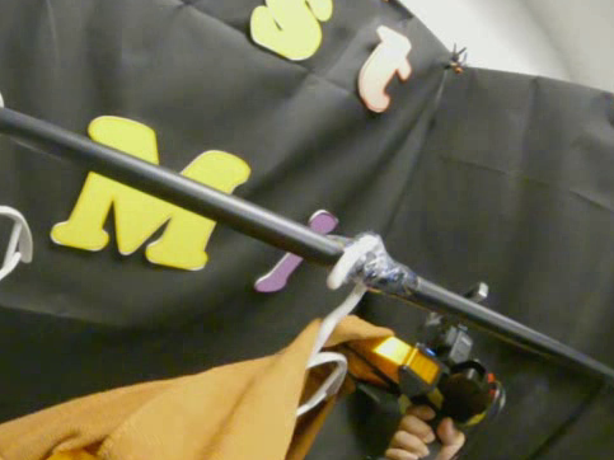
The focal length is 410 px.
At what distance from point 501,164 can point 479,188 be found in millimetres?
119

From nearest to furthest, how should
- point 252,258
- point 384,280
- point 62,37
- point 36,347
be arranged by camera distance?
1. point 384,280
2. point 62,37
3. point 36,347
4. point 252,258

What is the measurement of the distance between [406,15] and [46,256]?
1.097 metres

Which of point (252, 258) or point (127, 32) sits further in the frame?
point (252, 258)

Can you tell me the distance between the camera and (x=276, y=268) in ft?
3.137

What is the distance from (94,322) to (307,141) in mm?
647

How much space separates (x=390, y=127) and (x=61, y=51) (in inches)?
30.07

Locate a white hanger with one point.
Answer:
(328,324)

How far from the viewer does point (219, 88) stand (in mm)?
732

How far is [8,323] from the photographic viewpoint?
1.972ft

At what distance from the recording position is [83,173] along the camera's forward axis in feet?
2.028

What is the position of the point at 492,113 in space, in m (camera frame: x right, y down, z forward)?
(0.567, -0.360, 1.056)

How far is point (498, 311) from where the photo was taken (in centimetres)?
115.9

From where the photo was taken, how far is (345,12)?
2.870 ft

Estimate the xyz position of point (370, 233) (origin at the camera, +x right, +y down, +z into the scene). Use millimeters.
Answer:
(159, 8, 1001)

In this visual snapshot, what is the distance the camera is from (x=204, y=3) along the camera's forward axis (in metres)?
0.641

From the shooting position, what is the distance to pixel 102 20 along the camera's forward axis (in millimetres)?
531

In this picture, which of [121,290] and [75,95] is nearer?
[75,95]
